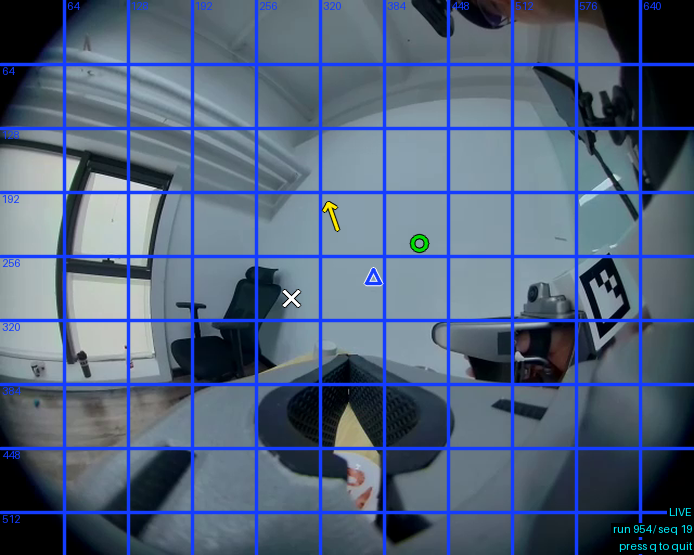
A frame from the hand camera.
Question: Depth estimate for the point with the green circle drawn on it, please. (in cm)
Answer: The depth is 91.8cm.

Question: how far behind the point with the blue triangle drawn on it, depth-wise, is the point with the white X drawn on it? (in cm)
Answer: It's 37.5cm deeper.

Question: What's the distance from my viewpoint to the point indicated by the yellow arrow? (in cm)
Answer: About 128.6cm from the camera.

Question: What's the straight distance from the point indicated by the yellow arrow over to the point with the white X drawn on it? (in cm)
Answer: My estimate is 89.1cm.

